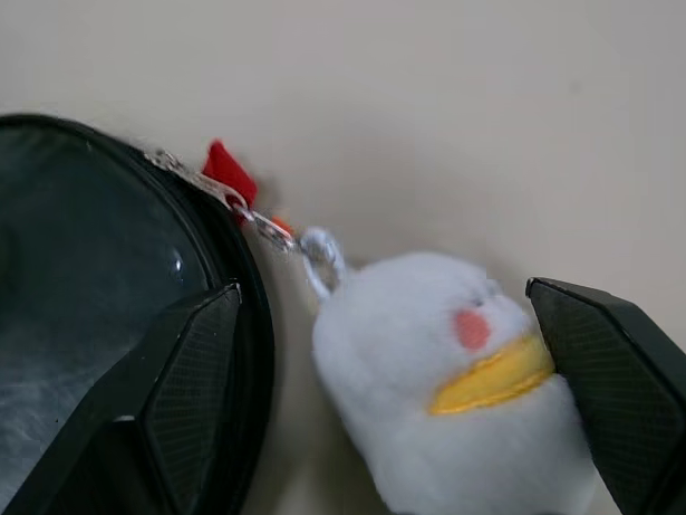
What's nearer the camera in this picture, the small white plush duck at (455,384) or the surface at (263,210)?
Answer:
The small white plush duck at (455,384)
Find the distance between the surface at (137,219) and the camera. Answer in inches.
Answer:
Approx. 4.5 inches
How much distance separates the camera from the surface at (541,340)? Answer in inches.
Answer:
Approx. 3.7 inches
